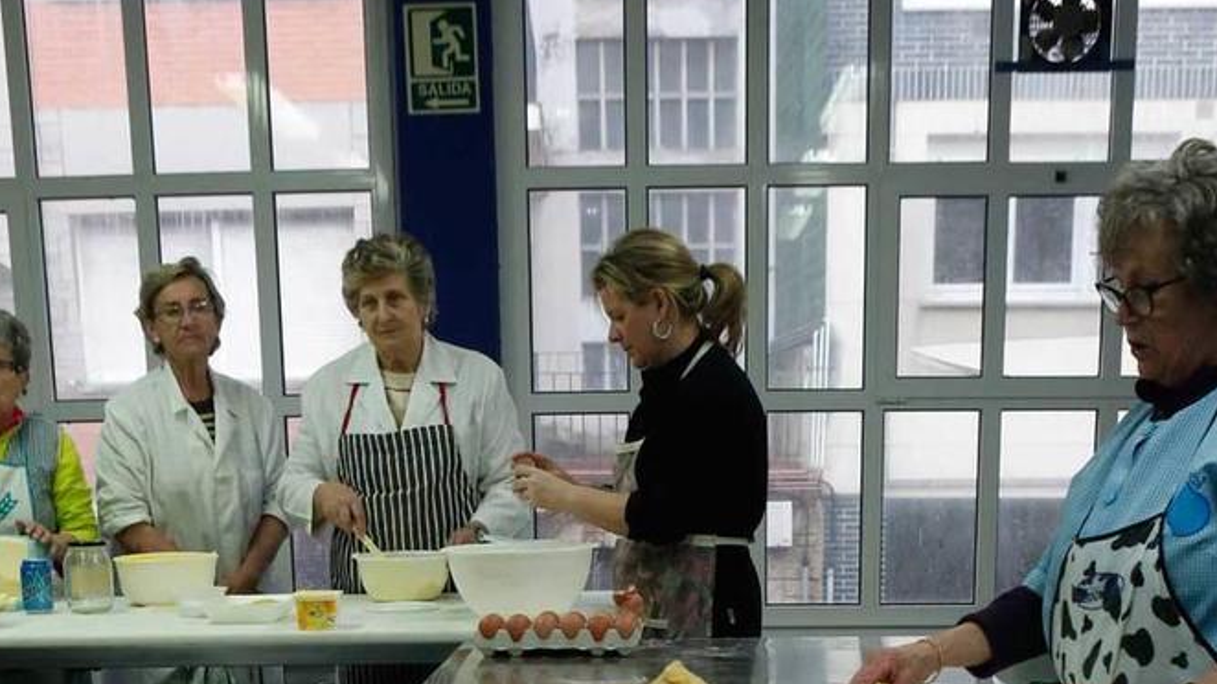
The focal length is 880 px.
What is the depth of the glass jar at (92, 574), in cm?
182.3
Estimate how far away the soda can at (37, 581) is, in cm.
182.2
